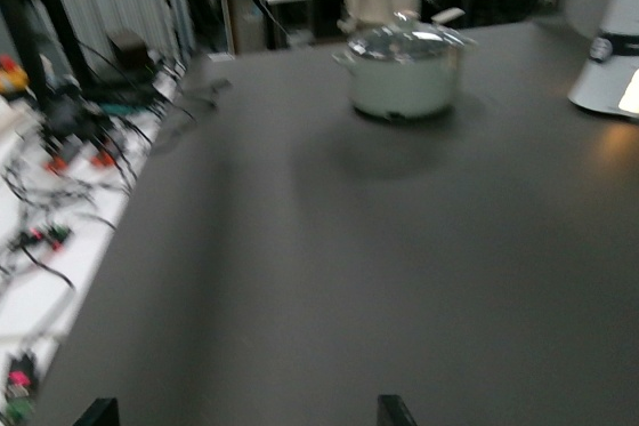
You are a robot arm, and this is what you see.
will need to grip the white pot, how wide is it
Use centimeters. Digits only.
25.1
